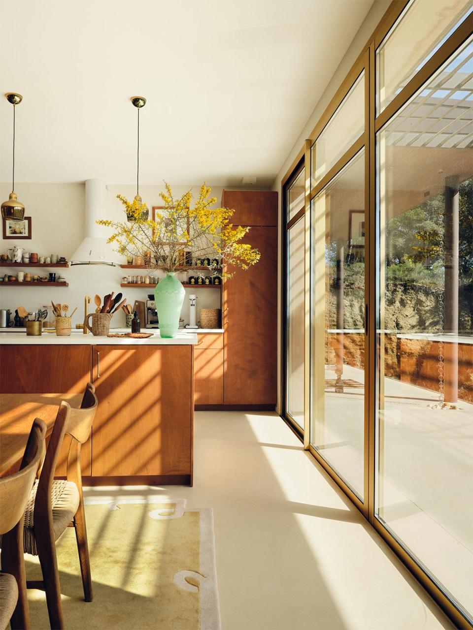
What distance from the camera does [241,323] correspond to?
5664 millimetres

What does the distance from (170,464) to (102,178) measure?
4.26 m

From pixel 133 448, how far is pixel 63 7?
271 cm

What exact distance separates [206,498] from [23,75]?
3273mm

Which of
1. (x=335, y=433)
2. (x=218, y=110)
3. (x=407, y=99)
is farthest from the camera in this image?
(x=218, y=110)

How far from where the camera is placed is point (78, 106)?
3.84 metres

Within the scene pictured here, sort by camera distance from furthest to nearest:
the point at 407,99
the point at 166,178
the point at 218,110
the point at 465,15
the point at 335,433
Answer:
the point at 166,178 → the point at 218,110 → the point at 335,433 → the point at 407,99 → the point at 465,15

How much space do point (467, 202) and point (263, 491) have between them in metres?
2.20

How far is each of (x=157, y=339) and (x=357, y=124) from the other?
191 centimetres

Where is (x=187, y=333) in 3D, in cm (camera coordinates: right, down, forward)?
(-38, 15, 355)

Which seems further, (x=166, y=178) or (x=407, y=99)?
(x=166, y=178)

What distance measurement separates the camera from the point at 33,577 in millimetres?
2008

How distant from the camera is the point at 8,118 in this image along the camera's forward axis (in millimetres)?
4105

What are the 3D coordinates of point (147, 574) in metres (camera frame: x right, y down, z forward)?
(-0.40, 1.16, 2.03)

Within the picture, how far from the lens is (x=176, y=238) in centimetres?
318

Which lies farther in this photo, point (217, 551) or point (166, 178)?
point (166, 178)

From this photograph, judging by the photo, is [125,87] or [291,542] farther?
[125,87]

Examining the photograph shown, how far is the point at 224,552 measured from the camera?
7.34 feet

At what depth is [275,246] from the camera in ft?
18.7

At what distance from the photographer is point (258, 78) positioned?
3.36 meters

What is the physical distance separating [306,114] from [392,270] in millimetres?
2228

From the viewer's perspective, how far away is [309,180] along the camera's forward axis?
4.02 metres

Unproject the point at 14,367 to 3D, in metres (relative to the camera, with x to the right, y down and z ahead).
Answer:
(-1.48, 0.35, 3.03)
